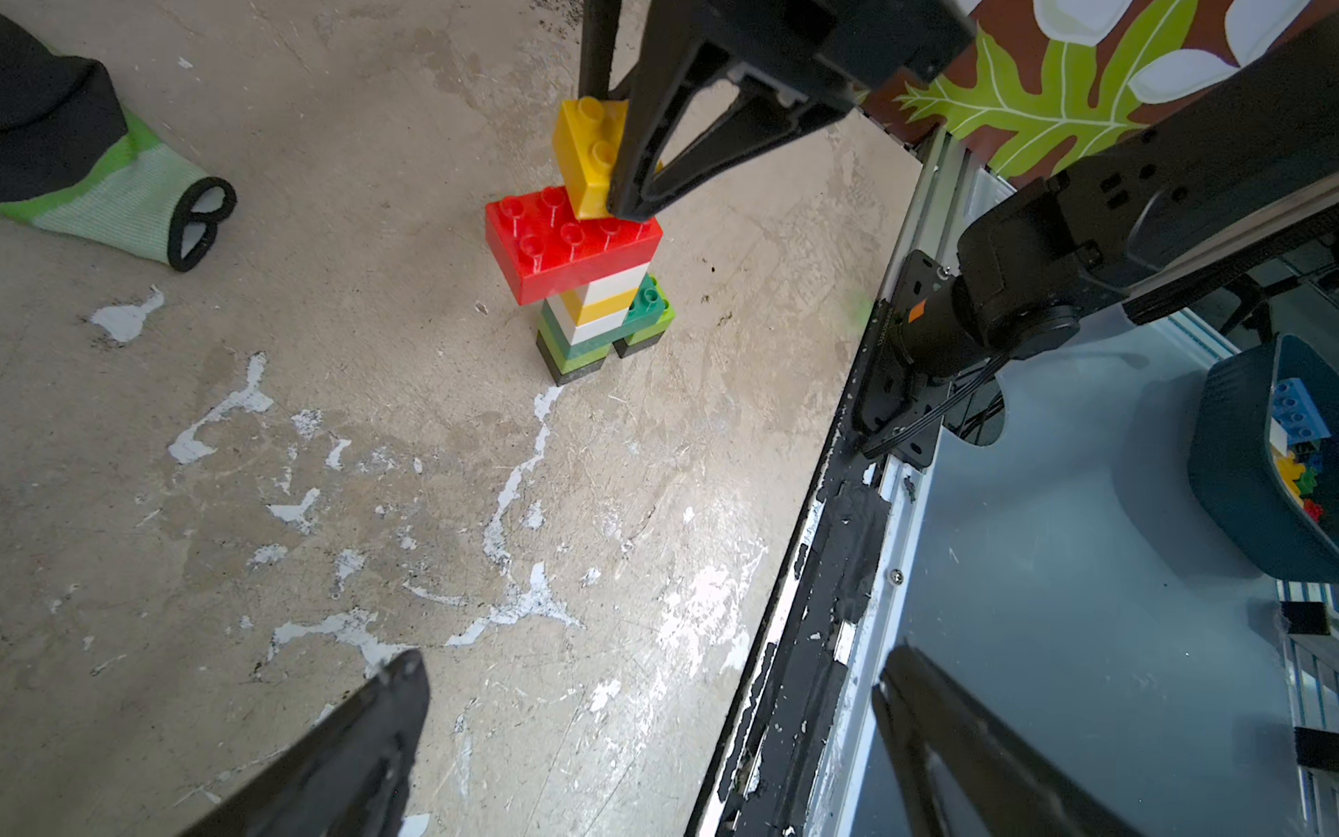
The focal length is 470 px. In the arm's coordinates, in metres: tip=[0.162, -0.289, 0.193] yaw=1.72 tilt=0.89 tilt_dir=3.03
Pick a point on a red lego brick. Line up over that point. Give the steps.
Red lego brick: pixel (555, 251)
Spot straight below the gripper: (559, 636)
Offset right in the image ≈ -0.028 m
Offset up in the image ≈ 0.129 m
Image right, in the arm's axes = (cos(yaw), sin(yaw)) = (cos(1.72), sin(1.72)) = (-0.149, 0.989)
Image up, in the arm's axes = (-sin(yaw), cos(yaw)) = (-0.989, -0.149)
Move = offset right × image right + offset up × image up = -0.028 × (-0.149, 0.989) + 0.129 × (-0.989, -0.149) = (-0.123, -0.047) m
Target = tip + move = (0.162, -0.289) + (-0.123, -0.047) = (0.039, -0.336) m
Distance to move = √((-0.123)² + (-0.047)²) = 0.132 m
Lined up to begin with (within 0.02 m)? 0.132 ≥ 0.02, so no
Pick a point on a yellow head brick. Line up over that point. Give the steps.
Yellow head brick: pixel (588, 134)
Spot straight below the gripper: (559, 636)
Offset right in the image ≈ -0.022 m, after correcting for the viewing angle (in raw pixels, the point is right of the landing spot)
Offset up in the image ≈ 0.153 m
Image right, in the arm's axes = (cos(yaw), sin(yaw)) = (cos(1.72), sin(1.72)) = (-0.149, 0.989)
Image up, in the arm's axes = (-sin(yaw), cos(yaw)) = (-0.989, -0.149)
Move = offset right × image right + offset up × image up = -0.022 × (-0.149, 0.989) + 0.153 × (-0.989, -0.149) = (-0.148, -0.045) m
Target = tip + move = (0.162, -0.289) + (-0.148, -0.045) = (0.014, -0.334) m
Distance to move = √((-0.148)² + (-0.045)²) = 0.155 m
Lined up to begin with (within 0.02 m)? 0.155 ≥ 0.02, so no
